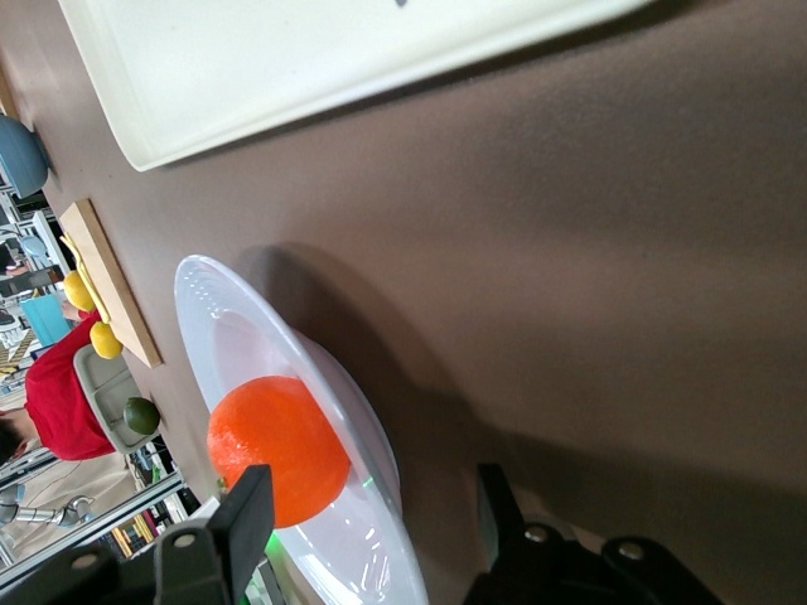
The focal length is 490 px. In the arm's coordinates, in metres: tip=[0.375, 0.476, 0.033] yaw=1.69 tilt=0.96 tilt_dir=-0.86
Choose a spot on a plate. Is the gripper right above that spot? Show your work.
Plate: at (351, 551)
Going straight down, the gripper lands at: (374, 481)
Offset right in the image ≈ -0.044 m
Offset up in the image ≈ -0.117 m
Image right, in the arm's axes = (cos(yaw), sin(yaw)) = (cos(1.69), sin(1.69)) = (-0.119, 0.993)
Image up, in the arm's axes = (-sin(yaw), cos(yaw)) = (-0.993, -0.119)
Move = offset right * image right + offset up * image up = -0.044 * (-0.119, 0.993) + (-0.117) * (-0.993, -0.119) = (0.121, -0.030) m
New position = tip + move = (0.375, 0.476) + (0.121, -0.030) = (0.496, 0.446) m
Length of the move = sqrt(0.121^2 + (-0.030)^2) = 0.125 m
Lined up (within 0.02 m)? 0.125 >= 0.02, so no
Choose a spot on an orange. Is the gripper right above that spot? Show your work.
Orange: at (270, 422)
Going straight down, the gripper lands at: (374, 481)
Offset right in the image ≈ -0.068 m
Offset up in the image ≈ -0.023 m, after correcting for the viewing angle (in raw pixels, the point is above the landing spot)
Image right, in the arm's axes = (cos(yaw), sin(yaw)) = (cos(1.69), sin(1.69)) = (-0.119, 0.993)
Image up, in the arm's axes = (-sin(yaw), cos(yaw)) = (-0.993, -0.119)
Move = offset right * image right + offset up * image up = -0.068 * (-0.119, 0.993) + (-0.023) * (-0.993, -0.119) = (0.031, -0.065) m
New position = tip + move = (0.375, 0.476) + (0.031, -0.065) = (0.406, 0.411) m
Length of the move = sqrt(0.031^2 + (-0.065)^2) = 0.072 m
Lined up (within 0.02 m)? 0.072 >= 0.02, so no
